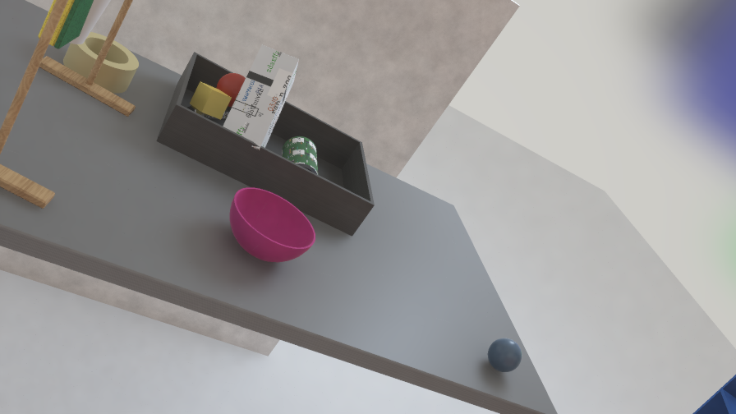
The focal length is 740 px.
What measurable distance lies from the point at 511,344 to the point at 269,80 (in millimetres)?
614

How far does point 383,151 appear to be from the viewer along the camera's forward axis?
206.7cm

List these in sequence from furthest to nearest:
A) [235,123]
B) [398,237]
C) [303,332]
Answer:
[398,237]
[235,123]
[303,332]

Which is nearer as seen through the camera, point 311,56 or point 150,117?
point 150,117

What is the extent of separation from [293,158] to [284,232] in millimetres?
195

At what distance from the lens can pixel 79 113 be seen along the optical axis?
1146mm

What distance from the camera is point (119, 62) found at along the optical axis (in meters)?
1.30

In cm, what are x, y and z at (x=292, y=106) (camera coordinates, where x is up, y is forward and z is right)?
(20.1, 147.5, -15.0)

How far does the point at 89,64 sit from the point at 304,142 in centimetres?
39.4

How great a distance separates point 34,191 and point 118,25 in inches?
14.41

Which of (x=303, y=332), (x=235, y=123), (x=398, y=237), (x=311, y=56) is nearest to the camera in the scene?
(x=303, y=332)

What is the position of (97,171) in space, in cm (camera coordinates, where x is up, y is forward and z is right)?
(5.1, 105.1, -38.5)

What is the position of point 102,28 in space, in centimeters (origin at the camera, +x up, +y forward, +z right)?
(42.2, 174.5, -62.7)

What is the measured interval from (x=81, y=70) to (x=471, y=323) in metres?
0.80

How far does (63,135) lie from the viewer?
1.07m

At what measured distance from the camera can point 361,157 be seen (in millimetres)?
1473

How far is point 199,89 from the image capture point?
1.32 meters

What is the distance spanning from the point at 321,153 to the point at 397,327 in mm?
488

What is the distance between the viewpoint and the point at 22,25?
126.9 centimetres

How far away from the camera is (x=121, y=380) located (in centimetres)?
198.8

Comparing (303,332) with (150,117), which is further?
(150,117)

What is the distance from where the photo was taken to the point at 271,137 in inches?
58.31

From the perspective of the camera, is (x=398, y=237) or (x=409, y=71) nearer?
(x=398, y=237)
